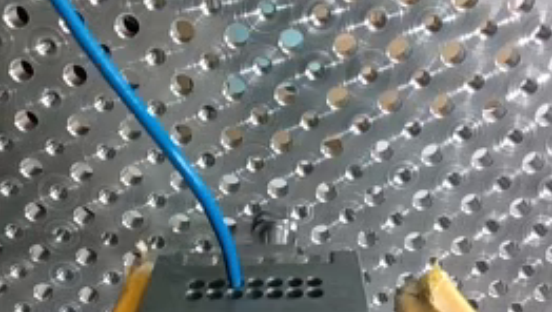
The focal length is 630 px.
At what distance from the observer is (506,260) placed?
27.2 cm

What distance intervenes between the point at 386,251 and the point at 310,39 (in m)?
0.10

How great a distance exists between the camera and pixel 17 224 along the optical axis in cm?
27.0

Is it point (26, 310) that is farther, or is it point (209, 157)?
point (26, 310)

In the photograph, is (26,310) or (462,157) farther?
(26,310)

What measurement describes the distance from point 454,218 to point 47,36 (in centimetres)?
17.6

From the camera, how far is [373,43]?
0.783 feet

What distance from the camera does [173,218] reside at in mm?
268

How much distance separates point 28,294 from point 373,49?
18.5cm

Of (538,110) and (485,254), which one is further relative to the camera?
(485,254)

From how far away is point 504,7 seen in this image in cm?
23.3

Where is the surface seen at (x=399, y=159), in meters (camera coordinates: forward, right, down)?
(0.255, 0.050, 0.001)

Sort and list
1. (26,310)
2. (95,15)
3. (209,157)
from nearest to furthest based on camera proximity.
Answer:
(95,15) < (209,157) < (26,310)

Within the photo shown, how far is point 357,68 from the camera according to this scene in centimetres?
24.2

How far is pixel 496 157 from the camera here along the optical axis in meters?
0.25

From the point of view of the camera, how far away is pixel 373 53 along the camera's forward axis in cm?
24.0

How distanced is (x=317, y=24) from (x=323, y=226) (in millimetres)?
85

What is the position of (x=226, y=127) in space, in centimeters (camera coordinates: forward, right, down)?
(25.2, -2.0, -1.1)

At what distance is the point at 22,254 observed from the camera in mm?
276

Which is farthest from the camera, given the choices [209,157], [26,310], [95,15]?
[26,310]

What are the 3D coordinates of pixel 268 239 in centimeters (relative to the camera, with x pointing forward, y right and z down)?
(26.2, -0.3, 3.5)

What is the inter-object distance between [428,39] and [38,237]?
0.18 meters

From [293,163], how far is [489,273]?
10.0 cm
